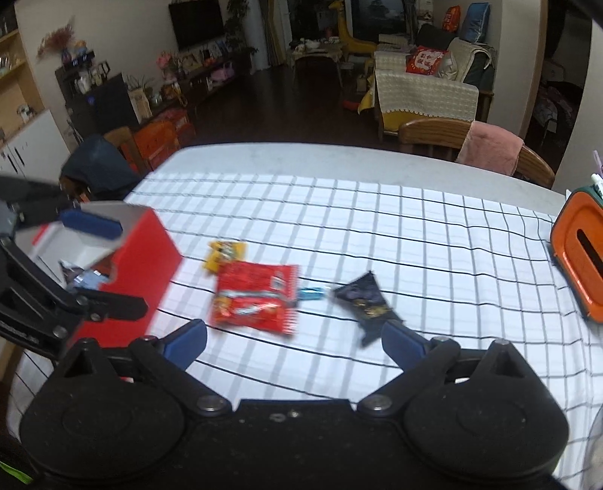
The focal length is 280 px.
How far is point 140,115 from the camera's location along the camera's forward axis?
1996mm

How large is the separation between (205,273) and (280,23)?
4.793 m

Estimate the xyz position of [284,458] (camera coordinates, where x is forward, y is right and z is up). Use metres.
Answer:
(0.041, -0.002, -0.036)

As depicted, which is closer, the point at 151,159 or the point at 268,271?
the point at 268,271

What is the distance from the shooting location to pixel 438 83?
52.04 inches

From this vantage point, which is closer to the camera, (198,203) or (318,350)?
(318,350)

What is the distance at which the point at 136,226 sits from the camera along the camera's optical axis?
28.8 centimetres

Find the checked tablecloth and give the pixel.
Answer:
(433, 241)

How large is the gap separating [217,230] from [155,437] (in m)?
0.400

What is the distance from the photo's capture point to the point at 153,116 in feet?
6.805

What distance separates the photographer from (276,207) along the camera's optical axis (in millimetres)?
440

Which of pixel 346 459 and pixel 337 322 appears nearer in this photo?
pixel 346 459

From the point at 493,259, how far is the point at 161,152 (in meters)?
2.162

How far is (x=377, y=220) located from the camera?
0.398m

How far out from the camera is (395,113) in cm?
159.7

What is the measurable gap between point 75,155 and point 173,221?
0.675m

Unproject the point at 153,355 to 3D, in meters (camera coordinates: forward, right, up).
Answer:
(0.072, -0.042, -0.029)

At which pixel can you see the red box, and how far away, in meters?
(143, 271), 0.302 meters

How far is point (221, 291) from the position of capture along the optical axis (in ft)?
1.019
